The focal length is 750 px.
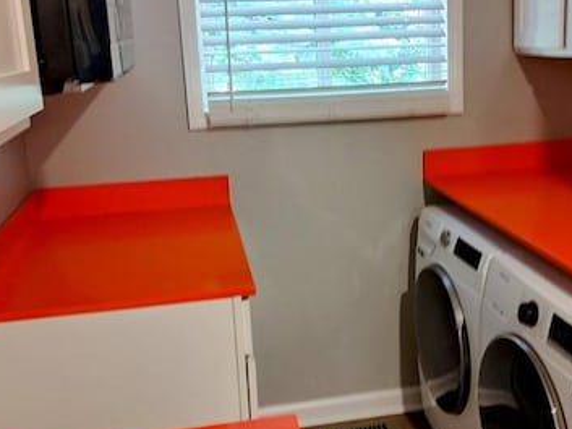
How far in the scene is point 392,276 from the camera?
285cm

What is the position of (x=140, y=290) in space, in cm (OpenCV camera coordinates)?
(-35, 18, 185)

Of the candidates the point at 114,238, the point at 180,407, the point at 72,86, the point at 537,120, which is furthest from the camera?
the point at 537,120

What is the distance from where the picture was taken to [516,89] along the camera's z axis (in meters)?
2.73

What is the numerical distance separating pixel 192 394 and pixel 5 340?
0.44 meters

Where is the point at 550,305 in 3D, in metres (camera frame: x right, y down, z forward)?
(0.62, 0.21, 1.74)

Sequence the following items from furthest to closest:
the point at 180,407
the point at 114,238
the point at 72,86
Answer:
the point at 114,238 → the point at 180,407 → the point at 72,86

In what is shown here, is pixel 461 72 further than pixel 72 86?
Yes

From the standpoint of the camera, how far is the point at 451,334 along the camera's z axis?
240cm

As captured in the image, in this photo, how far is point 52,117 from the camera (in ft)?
8.34

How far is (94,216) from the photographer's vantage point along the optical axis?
103 inches

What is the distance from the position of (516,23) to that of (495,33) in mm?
80

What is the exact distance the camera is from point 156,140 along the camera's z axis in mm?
2606

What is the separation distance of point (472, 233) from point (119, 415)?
1.14m

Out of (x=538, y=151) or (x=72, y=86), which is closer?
(x=72, y=86)

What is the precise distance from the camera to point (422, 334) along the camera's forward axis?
2665mm

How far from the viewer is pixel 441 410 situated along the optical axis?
2.53 meters

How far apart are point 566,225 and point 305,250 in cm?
100

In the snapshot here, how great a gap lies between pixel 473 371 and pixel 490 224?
17.4 inches

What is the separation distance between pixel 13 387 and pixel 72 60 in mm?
779

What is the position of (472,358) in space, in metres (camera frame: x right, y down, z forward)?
(0.55, 0.42, 2.20)

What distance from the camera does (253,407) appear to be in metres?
1.89

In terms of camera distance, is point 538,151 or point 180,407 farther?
point 538,151
